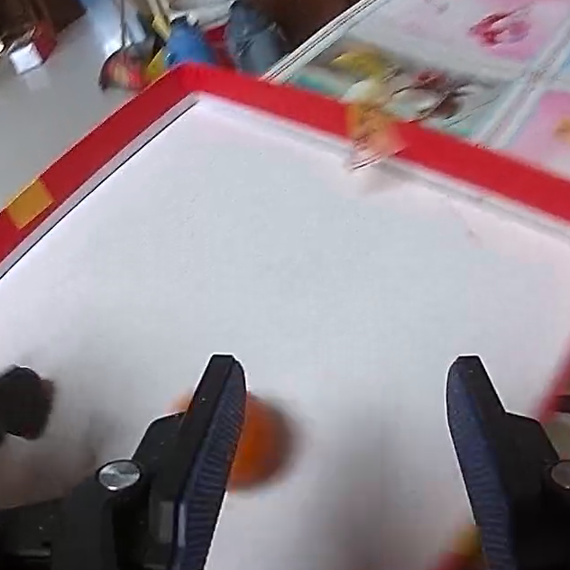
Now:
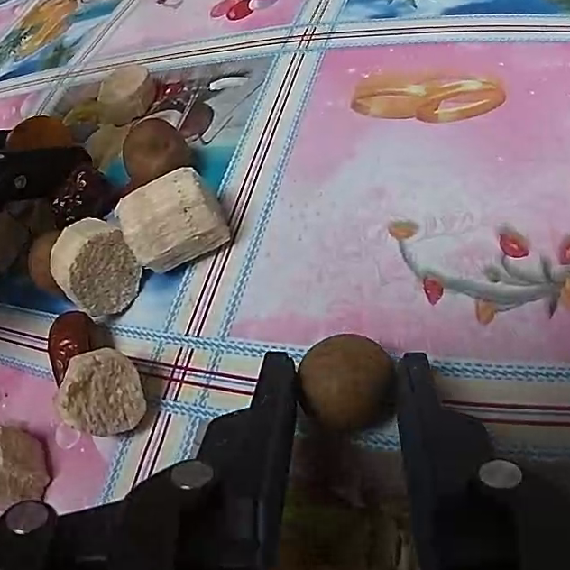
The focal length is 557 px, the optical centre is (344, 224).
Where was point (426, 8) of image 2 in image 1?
out of view
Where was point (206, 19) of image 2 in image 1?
out of view
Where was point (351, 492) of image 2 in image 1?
out of view
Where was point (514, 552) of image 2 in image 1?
on the gripper
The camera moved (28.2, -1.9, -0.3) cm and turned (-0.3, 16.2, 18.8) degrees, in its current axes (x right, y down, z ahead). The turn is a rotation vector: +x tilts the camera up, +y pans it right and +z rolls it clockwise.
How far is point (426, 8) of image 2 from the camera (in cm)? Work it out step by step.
In image 1: out of view, so can't triangulate
Depth by eye: about 22.5 cm
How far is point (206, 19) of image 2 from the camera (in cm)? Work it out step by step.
In image 1: out of view, so can't triangulate
Depth by eye: about 26.7 cm
